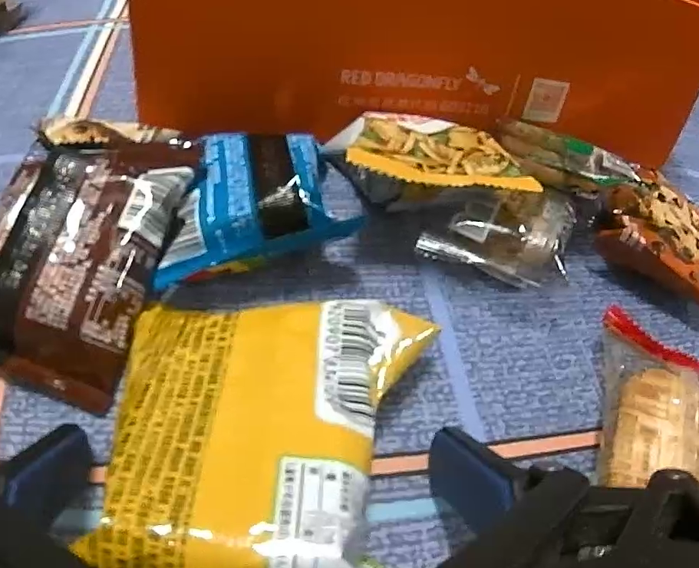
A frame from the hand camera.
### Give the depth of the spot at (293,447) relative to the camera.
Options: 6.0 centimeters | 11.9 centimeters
11.9 centimeters

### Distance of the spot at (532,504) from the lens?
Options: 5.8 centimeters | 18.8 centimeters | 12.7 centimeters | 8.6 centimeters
8.6 centimeters

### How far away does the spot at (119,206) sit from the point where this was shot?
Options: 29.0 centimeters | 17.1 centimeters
17.1 centimeters

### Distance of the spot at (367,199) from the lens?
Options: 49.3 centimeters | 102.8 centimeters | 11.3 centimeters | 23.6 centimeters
23.6 centimeters

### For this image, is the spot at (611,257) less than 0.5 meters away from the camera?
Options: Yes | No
Yes

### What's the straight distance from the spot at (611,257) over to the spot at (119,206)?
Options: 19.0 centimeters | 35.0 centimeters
19.0 centimeters

